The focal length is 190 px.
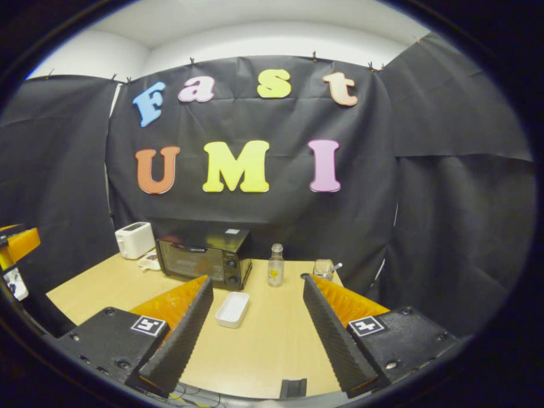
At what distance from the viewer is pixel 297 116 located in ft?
2.897

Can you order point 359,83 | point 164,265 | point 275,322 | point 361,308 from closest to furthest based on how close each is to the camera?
1. point 361,308
2. point 275,322
3. point 164,265
4. point 359,83

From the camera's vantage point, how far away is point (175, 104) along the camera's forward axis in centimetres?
86.0

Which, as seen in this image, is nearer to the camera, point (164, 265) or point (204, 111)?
point (164, 265)

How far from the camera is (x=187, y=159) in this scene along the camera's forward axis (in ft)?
3.044

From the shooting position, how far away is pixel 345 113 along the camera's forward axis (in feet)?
2.797

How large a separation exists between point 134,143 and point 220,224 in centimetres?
81.8

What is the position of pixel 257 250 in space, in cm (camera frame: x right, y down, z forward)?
(-7.7, 28.8, 99.8)

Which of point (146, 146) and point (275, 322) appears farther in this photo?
point (146, 146)

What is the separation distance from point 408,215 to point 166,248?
3.559ft

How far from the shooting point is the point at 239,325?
1.409 ft

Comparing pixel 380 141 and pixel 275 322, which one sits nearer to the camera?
pixel 275 322

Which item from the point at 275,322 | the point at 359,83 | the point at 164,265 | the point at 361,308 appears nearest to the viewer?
the point at 361,308

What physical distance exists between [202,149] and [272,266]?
29.79 inches

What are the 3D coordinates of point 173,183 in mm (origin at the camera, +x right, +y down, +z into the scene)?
(-553, -132, 953)

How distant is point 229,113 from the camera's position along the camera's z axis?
35.35 inches

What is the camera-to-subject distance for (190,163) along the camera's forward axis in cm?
93.4

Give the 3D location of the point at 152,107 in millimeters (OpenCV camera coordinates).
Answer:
(-720, -687, 841)

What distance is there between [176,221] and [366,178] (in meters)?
1.081

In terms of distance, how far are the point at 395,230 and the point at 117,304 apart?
4.331 ft

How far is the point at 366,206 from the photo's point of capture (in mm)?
919

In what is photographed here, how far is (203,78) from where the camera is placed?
843 mm

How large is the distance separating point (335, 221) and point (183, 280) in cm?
79.4
